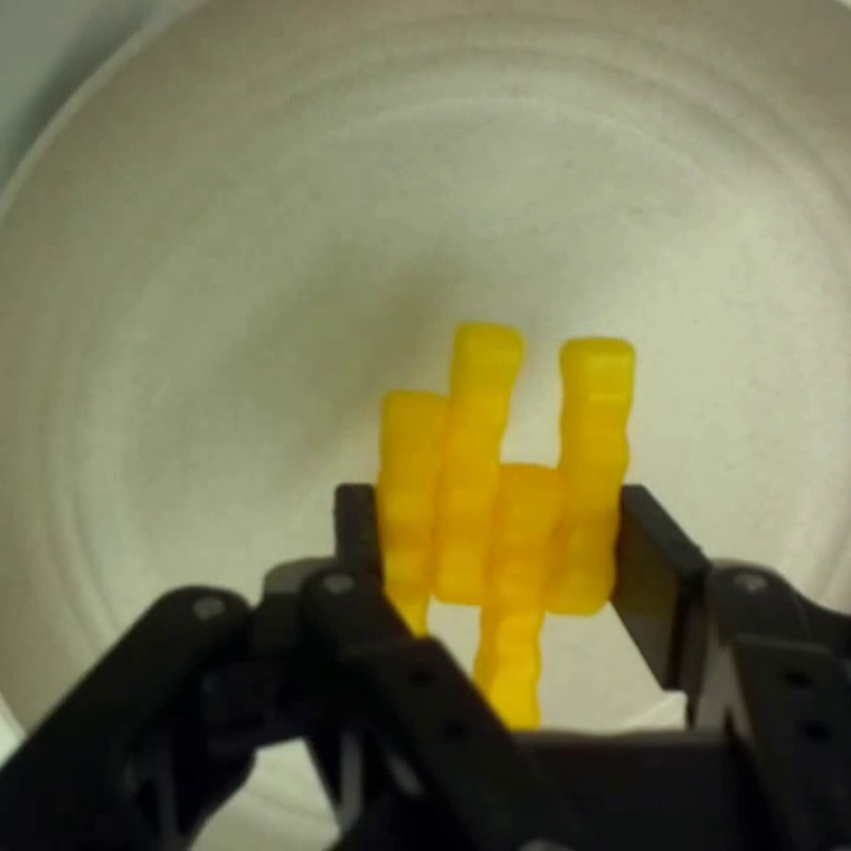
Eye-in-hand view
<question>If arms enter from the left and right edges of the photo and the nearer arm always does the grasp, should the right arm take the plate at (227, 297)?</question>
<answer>No.</answer>
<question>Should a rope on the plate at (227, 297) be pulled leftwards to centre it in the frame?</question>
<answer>No.</answer>
